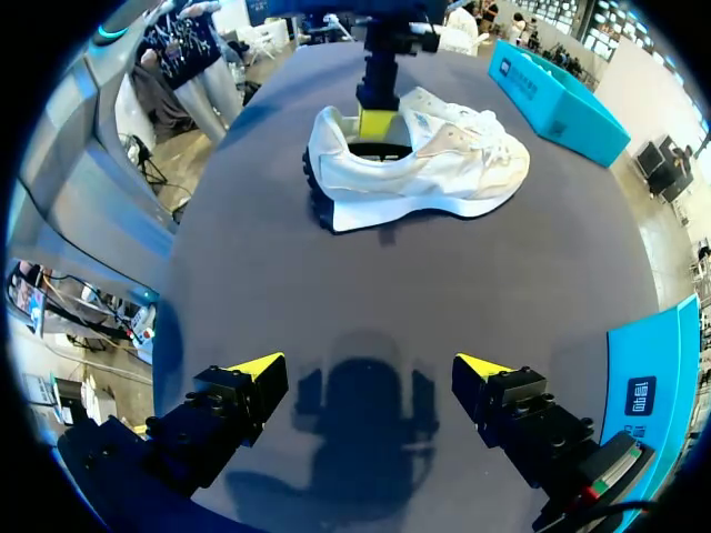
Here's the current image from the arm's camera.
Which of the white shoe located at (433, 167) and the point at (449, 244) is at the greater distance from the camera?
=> The point at (449, 244)
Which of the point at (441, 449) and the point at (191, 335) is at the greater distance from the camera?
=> The point at (191, 335)
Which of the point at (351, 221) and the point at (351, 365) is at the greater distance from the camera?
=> The point at (351, 221)
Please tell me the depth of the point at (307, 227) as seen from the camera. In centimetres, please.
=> ~25.4 cm
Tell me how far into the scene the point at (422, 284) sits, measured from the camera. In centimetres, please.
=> ~23.1 cm
